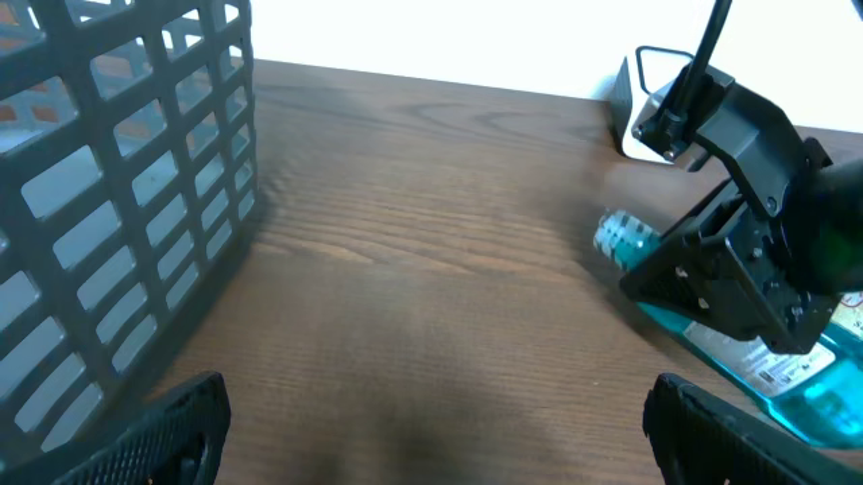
| end effector tip to the Listerine bottle distance | 0.247 metres. |
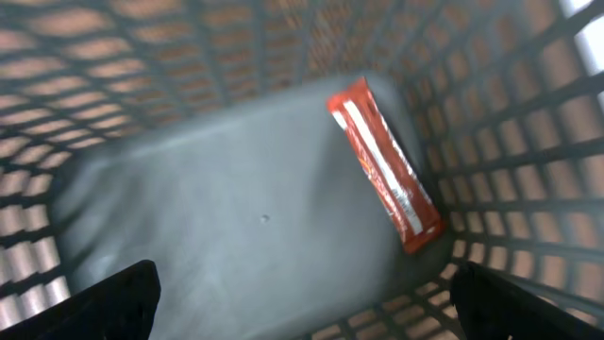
| end effector tip to the basket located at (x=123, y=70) distance | 0.175 metres. |
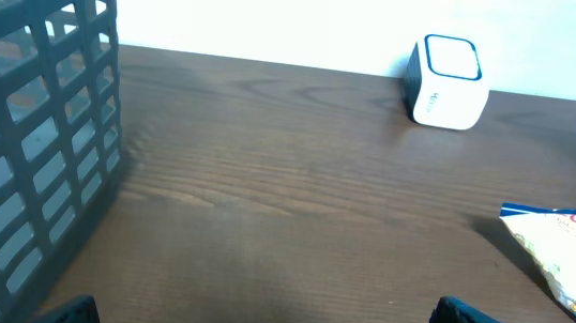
| end effector tip to the basket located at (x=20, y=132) distance | 0.145 metres. |
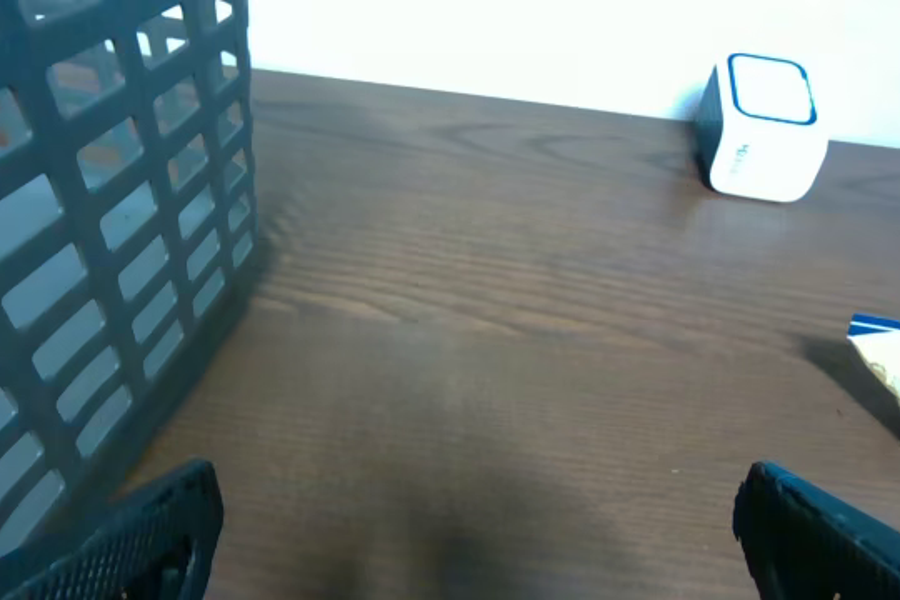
| end effector tip to the basket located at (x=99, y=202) distance | 0.145 metres. |
